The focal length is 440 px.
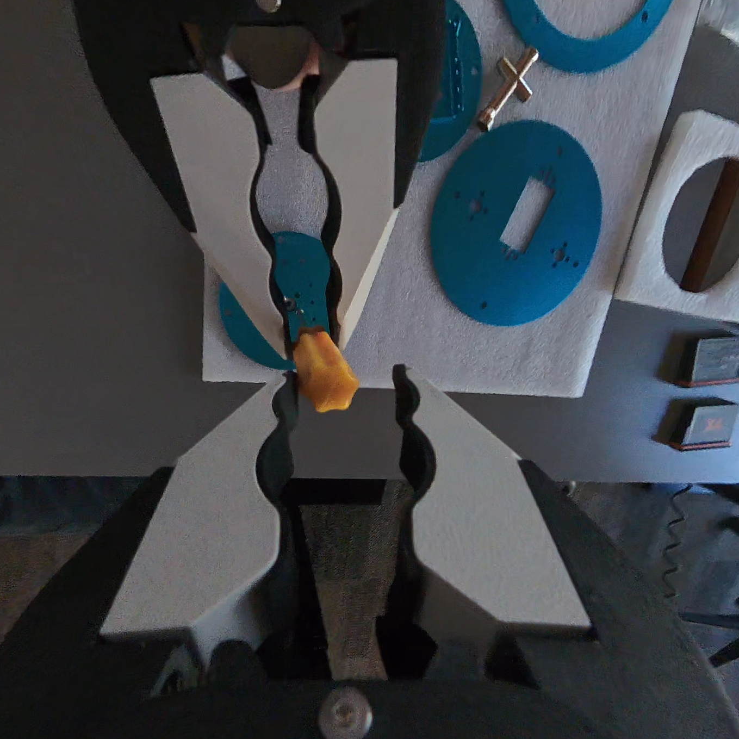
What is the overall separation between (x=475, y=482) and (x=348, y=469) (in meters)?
0.23

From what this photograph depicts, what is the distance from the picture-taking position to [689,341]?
36.3cm

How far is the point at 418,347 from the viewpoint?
29.8 centimetres

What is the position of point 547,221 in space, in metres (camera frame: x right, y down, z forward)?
(0.113, -0.092, 0.298)

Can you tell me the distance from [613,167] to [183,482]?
0.33 meters

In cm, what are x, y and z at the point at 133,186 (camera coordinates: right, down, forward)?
(-12.3, -9.2, 23.2)

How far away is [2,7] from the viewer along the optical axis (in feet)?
0.67

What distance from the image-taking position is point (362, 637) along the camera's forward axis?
1.26 m

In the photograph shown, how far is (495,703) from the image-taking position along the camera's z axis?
4.8 cm

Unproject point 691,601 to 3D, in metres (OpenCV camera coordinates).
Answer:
(1.202, 0.884, 1.616)

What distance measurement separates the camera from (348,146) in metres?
0.14

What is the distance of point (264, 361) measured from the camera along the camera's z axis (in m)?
0.27

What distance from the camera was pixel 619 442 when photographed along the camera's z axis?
37.4 cm

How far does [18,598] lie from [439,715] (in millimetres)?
1350

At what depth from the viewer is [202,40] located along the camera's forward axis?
0.12m
